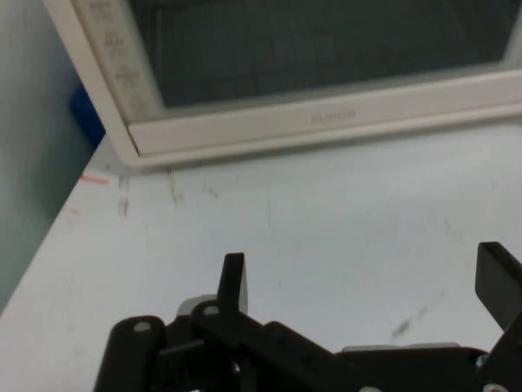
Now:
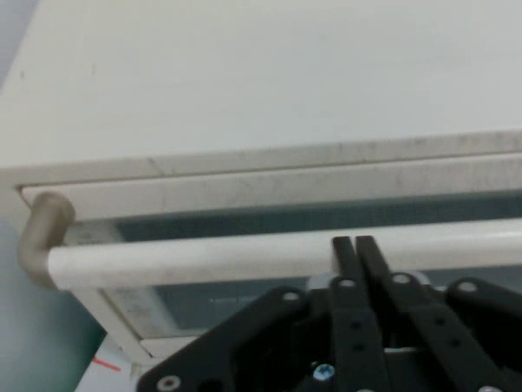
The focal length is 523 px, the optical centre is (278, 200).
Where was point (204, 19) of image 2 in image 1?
out of view
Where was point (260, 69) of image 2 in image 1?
out of view
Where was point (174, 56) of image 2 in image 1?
out of view
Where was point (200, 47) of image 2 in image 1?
out of view
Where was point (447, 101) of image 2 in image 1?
out of view
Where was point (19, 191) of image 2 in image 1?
out of view
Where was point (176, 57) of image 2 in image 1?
out of view
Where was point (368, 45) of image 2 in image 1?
out of view
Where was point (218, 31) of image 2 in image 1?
out of view
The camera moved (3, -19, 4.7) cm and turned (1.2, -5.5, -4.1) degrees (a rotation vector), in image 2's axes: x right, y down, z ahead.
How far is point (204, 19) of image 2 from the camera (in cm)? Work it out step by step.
Same point in image 1: out of view, so can't triangulate
Estimated depth ≈ 32.8 cm
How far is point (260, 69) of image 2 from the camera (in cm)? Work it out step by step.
Same point in image 1: out of view, so can't triangulate
Estimated depth ≈ 29.3 cm
